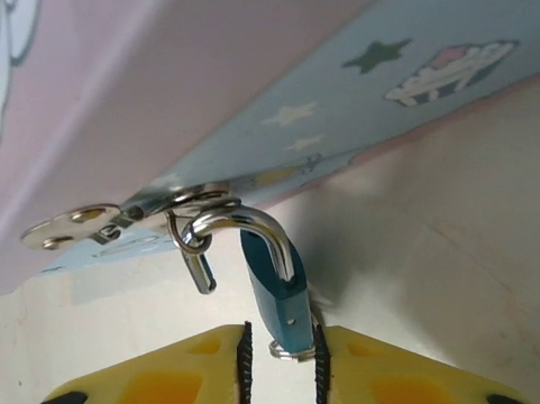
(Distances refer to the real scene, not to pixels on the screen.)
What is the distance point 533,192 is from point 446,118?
0.021 meters

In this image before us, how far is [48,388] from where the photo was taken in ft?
1.143

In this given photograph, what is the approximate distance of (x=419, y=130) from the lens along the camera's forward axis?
0.091 metres

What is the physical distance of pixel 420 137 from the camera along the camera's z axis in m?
0.092

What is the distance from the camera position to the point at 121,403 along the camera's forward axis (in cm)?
6.5

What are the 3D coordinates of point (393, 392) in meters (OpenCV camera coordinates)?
(0.020, 0.031, 0.072)

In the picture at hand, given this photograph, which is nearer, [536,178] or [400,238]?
[536,178]

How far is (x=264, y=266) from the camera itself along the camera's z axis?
100 millimetres

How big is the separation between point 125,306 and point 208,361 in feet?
0.511

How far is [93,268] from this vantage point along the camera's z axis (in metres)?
0.243

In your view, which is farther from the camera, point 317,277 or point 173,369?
point 317,277

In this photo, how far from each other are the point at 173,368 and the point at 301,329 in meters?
0.041

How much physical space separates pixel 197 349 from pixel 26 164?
0.142 ft

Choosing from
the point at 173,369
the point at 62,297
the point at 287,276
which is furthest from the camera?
the point at 62,297

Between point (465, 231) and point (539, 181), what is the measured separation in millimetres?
17

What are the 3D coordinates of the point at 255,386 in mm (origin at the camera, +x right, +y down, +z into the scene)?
(-5, 60, 144)

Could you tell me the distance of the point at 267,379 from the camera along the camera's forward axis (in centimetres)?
13.9

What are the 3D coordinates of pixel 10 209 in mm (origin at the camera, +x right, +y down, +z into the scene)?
(-38, 1, 65)

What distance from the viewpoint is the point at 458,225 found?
0.088 m

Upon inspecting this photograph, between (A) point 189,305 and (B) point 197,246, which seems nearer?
(B) point 197,246

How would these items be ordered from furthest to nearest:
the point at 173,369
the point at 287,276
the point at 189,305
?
the point at 189,305
the point at 287,276
the point at 173,369

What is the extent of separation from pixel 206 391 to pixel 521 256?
0.060m

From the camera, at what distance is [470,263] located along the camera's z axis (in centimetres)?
8.7
